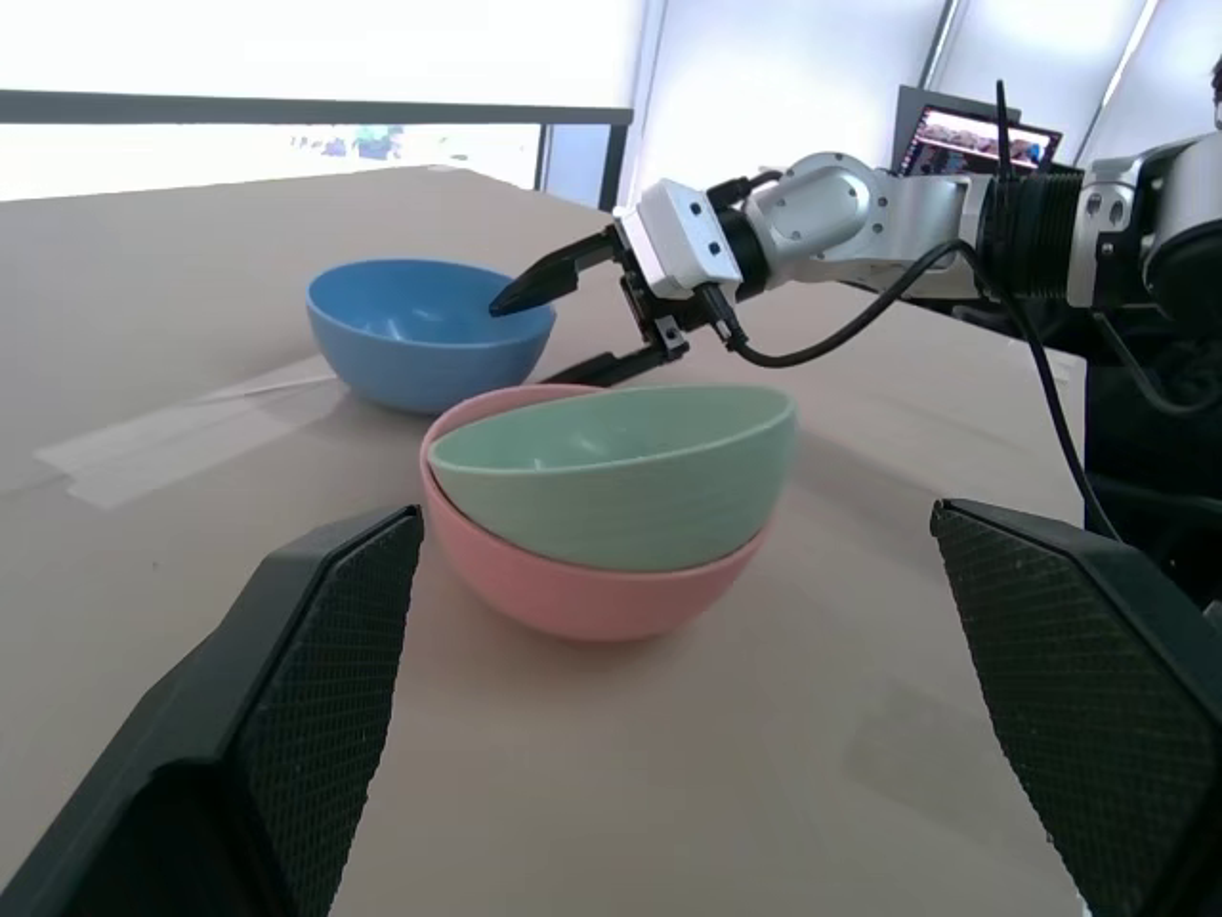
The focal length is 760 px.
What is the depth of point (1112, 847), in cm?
6.6
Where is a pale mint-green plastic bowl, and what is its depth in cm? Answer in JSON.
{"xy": [634, 478], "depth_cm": 22.8}
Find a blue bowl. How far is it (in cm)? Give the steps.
Pixel: (443, 348)
Opposite edges: (316, 337), (547, 337)
Apparent span = 547 - 316 = 231 px
Actual span ≈ 12.4 cm
Distance = focal length * actual span / apparent span = 760 * 12.4 / 231 = 40.8 cm
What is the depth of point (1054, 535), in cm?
7.8
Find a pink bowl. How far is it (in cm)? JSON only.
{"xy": [566, 600], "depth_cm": 25.2}
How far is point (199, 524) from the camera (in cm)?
31.3
